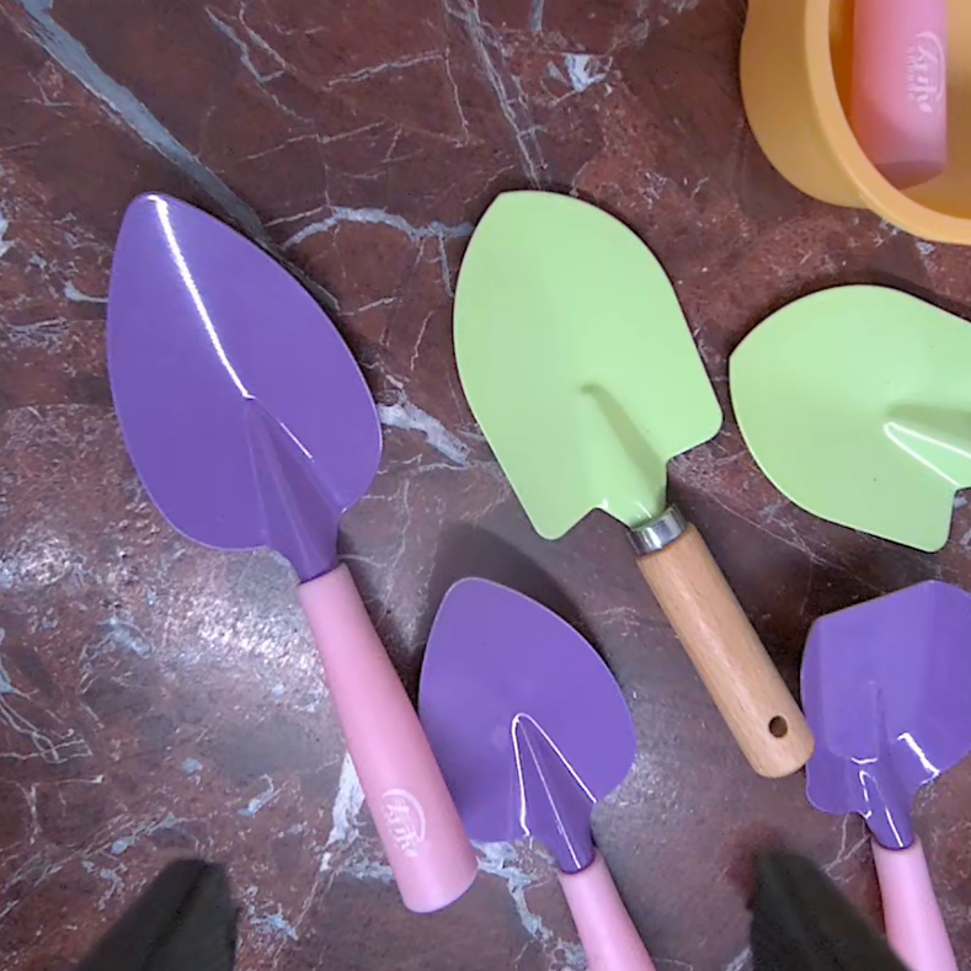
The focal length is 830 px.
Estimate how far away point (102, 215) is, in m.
0.236
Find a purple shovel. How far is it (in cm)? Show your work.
Position in the image: (240, 391)
Edges: (131, 205), (456, 807)
Size in pixels = √((456 - 131)² + (807 - 205)²) = 684 px
True size ≈ 19.2 cm
Distance = focal length × true size / size in pixels = 830 × 19.2 / 684 = 23.3 cm
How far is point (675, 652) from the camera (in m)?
0.292
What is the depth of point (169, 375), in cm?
23.7
